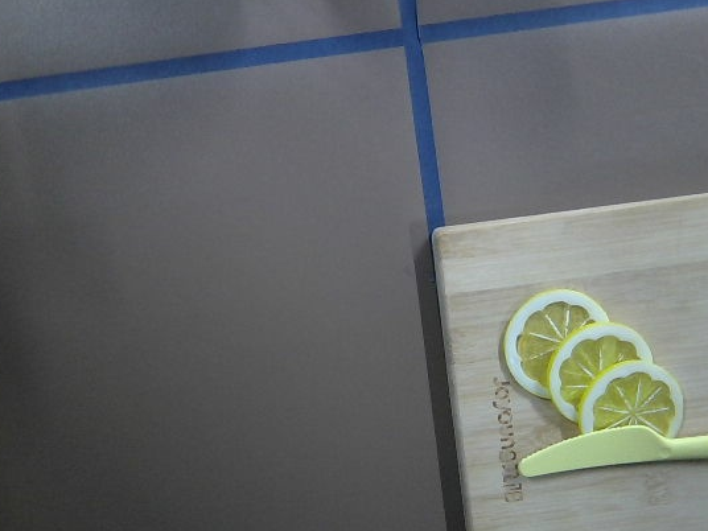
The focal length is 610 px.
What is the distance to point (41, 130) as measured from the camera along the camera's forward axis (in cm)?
34.4

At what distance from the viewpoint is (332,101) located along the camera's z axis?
340 millimetres

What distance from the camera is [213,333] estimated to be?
1.139 feet

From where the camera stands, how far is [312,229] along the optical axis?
344mm

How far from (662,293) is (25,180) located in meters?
0.353

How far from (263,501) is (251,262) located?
0.446 feet

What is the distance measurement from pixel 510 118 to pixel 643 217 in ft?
0.295

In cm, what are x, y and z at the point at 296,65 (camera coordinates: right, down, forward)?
(-3.1, -11.0, 34.0)

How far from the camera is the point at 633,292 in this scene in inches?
12.86

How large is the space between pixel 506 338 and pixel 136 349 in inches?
8.04

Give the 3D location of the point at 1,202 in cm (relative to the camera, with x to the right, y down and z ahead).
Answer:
(-19.3, -3.4, 34.6)

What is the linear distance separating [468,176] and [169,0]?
189 mm

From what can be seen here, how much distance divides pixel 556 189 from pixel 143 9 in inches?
9.72

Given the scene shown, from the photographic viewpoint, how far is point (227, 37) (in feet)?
1.115

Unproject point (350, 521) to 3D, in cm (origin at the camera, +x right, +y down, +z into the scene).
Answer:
(-0.2, 14.6, 35.0)

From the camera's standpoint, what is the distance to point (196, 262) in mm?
346

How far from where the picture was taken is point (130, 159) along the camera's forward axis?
0.344 meters

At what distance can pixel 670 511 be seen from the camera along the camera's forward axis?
0.333 metres
